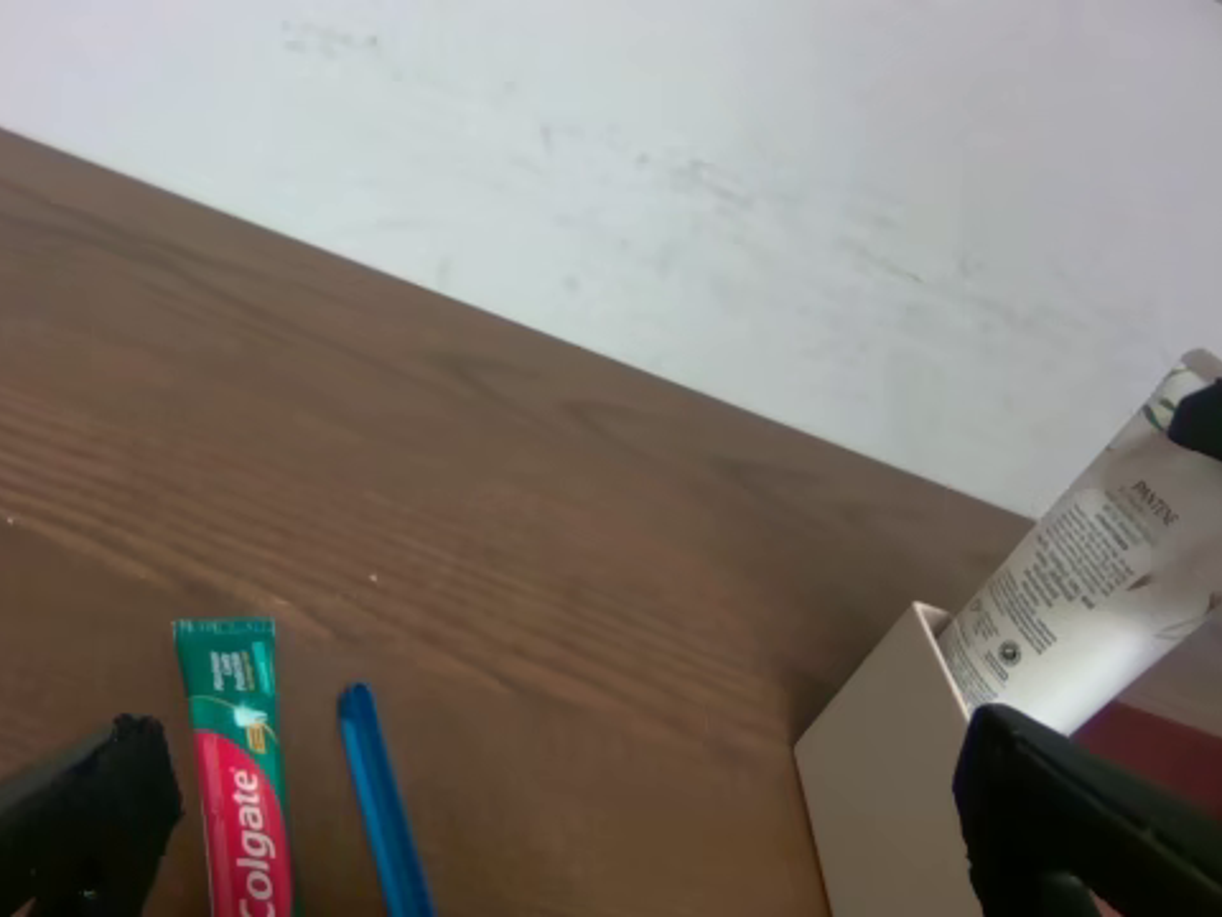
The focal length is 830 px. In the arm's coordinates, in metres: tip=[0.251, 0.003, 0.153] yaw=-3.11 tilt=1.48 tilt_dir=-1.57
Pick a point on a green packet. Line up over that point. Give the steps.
Green packet: pixel (225, 648)
Going straight down, the gripper lands: below the picture
Error right in the picture: about -0.056 m
Error up in the picture: about 0.143 m
Picture right, in the arm's axes = (cos(yaw), sin(yaw)) = (cos(-3.11), sin(-3.11)) = (-1.000, -0.032)
Picture up, in the arm's axes = (-sin(yaw), cos(yaw)) = (0.032, -1.000)
Move = error right * picture right + error up * picture up = -0.056 * (-1.000, -0.032) + 0.143 * (0.032, -1.000) = (0.061, -0.141) m
Target = tip + move = (0.251, 0.003) + (0.061, -0.141) = (0.312, -0.138) m
Length of the move = sqrt(0.061^2 + (-0.141)^2) = 0.154 m
Lined up before the move (within 0.02 m)? 0.154 >= 0.02, so no
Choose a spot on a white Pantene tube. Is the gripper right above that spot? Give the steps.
White Pantene tube: pixel (1169, 526)
Going straight down, the gripper lands: below the picture
Error right in the picture: about 0.195 m
Error up in the picture: about 0.134 m
Picture right, in the arm's axes = (cos(yaw), sin(yaw)) = (cos(-3.11), sin(-3.11)) = (-1.000, -0.032)
Picture up, in the arm's axes = (-sin(yaw), cos(yaw)) = (0.032, -1.000)
Move = error right * picture right + error up * picture up = 0.195 * (-1.000, -0.032) + 0.134 * (0.032, -1.000) = (-0.191, -0.140) m
Target = tip + move = (0.251, 0.003) + (-0.191, -0.140) = (0.060, -0.137) m
Length of the move = sqrt((-0.191)^2 + (-0.140)^2) = 0.237 m
Lined up (within 0.02 m)? 0.237 >= 0.02, so no
